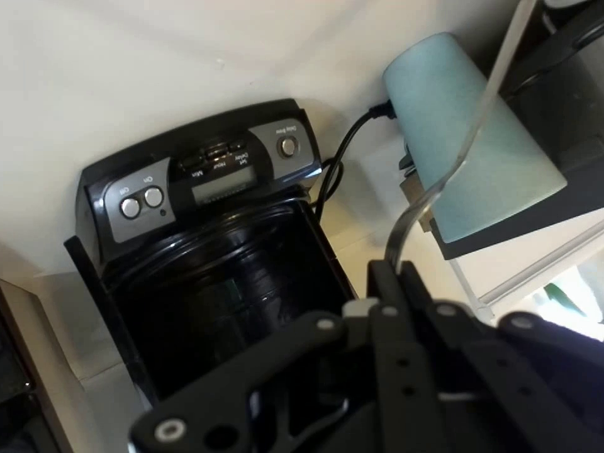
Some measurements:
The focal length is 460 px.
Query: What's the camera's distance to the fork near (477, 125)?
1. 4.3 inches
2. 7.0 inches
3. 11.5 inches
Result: 3
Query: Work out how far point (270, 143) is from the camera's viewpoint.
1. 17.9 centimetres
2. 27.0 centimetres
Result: 2
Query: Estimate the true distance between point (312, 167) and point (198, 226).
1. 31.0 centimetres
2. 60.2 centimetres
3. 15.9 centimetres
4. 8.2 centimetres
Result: 4
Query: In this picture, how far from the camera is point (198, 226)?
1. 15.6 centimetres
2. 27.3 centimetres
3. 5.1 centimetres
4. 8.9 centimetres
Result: 2
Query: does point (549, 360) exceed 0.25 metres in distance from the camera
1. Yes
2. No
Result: 2
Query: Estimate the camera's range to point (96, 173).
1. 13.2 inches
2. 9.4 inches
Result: 2
